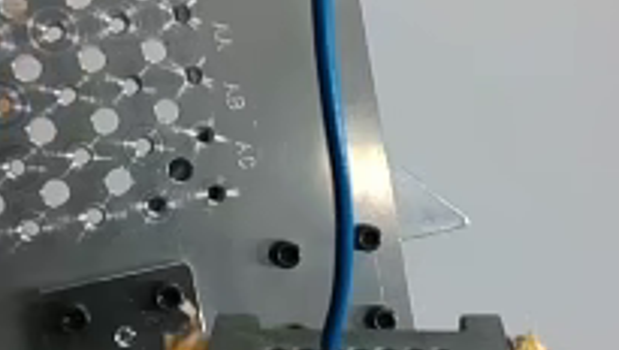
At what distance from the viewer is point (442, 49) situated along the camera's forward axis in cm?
35.2

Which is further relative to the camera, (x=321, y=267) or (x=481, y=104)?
(x=481, y=104)

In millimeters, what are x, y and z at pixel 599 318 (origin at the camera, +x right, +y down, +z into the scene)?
(122, 60, 376)

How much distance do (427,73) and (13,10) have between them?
0.494 ft

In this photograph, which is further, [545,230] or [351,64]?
[545,230]

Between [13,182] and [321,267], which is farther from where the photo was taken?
[321,267]

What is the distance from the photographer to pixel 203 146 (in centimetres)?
30.7

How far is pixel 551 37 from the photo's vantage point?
1.181ft

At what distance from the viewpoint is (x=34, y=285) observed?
0.29 metres

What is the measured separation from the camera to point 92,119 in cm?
29.9

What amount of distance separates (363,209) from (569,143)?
0.10 m

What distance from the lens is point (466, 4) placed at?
0.35 m

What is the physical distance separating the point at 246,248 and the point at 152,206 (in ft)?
0.11

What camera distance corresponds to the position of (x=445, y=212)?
0.34 m

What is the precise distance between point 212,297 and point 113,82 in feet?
0.26

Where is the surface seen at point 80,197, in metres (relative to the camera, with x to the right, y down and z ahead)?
(-0.074, 0.008, 0.298)

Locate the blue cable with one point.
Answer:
(327, 79)

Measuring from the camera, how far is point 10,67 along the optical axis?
0.962ft
